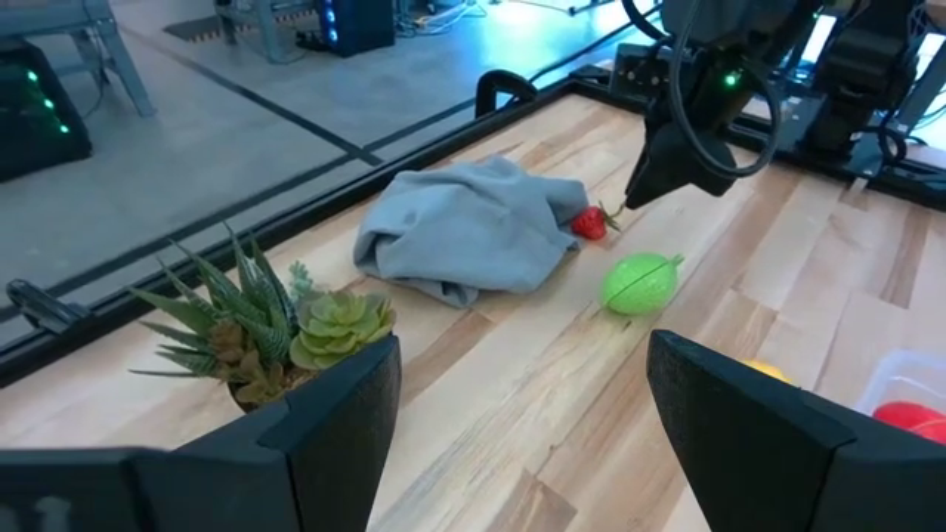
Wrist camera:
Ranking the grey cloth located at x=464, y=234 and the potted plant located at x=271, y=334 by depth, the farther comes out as the grey cloth.
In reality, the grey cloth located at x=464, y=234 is 18.6 centimetres wide.
